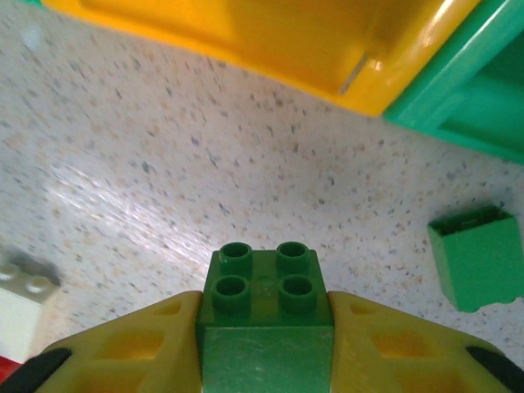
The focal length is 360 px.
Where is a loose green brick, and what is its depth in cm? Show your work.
Location: (477, 258)
Edges: (468, 209), (491, 303)
Span in pixels = √((491 - 468)² + (303 - 209)²) = 97 px
True span ≈ 4.2 cm
Depth = focal length · true span / span in pixels = 360 · 4.2 / 97 = 15.6 cm
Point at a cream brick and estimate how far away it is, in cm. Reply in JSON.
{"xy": [4, 306], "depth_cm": 16.8}
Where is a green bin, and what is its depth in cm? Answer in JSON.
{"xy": [477, 84], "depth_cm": 10.2}
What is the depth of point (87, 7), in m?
0.113
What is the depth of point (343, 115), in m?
0.153
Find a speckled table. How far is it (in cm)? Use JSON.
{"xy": [151, 158], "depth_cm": 16.2}
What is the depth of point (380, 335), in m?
0.070
